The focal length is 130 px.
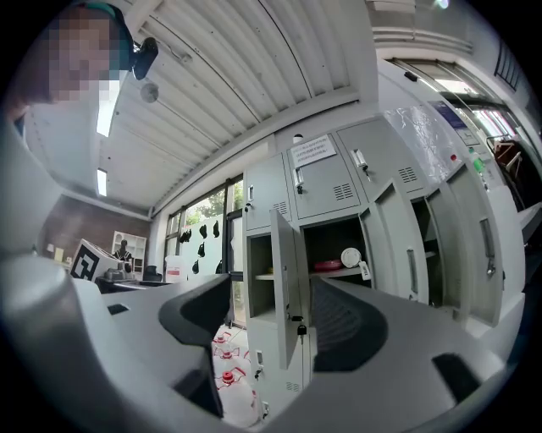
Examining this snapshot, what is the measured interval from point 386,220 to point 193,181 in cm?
269.6

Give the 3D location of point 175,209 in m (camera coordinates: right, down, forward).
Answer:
(-2.554, -0.101, 2.969)

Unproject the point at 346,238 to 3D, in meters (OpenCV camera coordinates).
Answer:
(0.495, 0.163, 0.748)

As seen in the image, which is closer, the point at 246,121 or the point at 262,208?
the point at 262,208

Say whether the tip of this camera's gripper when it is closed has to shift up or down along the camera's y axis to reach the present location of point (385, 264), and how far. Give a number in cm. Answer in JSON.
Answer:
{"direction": "down", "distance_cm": 12.6}

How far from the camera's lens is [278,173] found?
68.0 cm

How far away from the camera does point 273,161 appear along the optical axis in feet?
2.380

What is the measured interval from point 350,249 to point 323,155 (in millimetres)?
467

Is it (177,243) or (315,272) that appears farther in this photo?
(177,243)

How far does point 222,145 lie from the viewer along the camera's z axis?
1.782 meters

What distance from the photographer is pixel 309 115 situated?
1250 millimetres

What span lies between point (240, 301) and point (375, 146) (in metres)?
1.995

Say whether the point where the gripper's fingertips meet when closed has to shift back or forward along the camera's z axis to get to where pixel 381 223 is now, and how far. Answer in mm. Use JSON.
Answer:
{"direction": "forward", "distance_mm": 178}

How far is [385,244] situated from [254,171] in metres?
0.746

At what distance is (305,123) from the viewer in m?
1.289

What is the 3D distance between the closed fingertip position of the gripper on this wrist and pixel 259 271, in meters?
0.630

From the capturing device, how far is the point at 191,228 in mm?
2414

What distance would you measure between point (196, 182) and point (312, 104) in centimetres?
225.2

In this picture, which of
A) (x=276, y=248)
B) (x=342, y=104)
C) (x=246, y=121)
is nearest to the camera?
(x=276, y=248)

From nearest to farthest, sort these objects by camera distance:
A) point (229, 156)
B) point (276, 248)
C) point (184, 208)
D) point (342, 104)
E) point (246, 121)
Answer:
point (276, 248) < point (342, 104) < point (246, 121) < point (229, 156) < point (184, 208)

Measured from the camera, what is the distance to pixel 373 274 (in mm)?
348

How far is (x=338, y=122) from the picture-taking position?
107.3cm

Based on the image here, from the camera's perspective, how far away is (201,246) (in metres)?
2.062

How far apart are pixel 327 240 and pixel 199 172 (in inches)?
86.29

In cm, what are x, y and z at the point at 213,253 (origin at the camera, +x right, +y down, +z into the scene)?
(-90.0, 63.9, 187.2)

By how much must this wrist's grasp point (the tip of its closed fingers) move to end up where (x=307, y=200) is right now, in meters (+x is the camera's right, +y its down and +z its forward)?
(0.174, -0.112, 0.449)

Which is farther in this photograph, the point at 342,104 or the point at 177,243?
the point at 177,243
